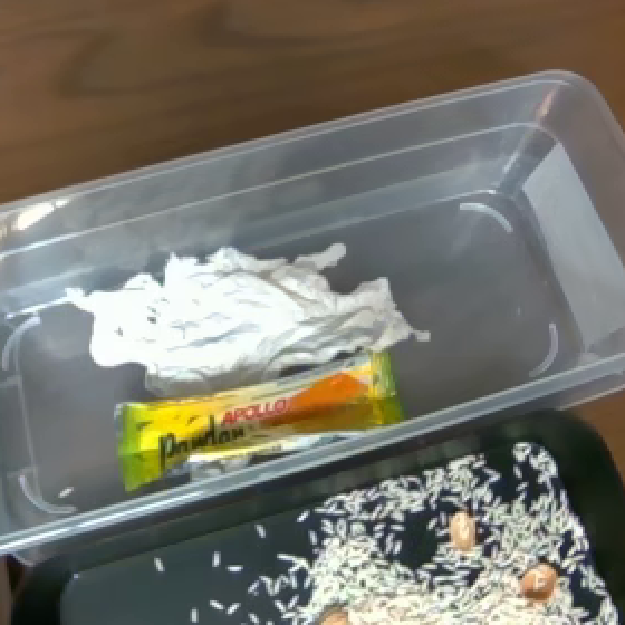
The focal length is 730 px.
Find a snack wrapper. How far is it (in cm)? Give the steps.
Location: (291, 411)
Edge pixels: (118, 448), (393, 386)
Apparent span = √((393 - 118)² + (448 - 386)²) = 282 px
Actual span ≈ 13.3 cm
Depth = focal length × actual span / apparent span = 730 × 13.3 / 282 = 34.4 cm
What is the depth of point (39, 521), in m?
0.341
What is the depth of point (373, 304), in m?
0.360
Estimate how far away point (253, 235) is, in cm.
38.1
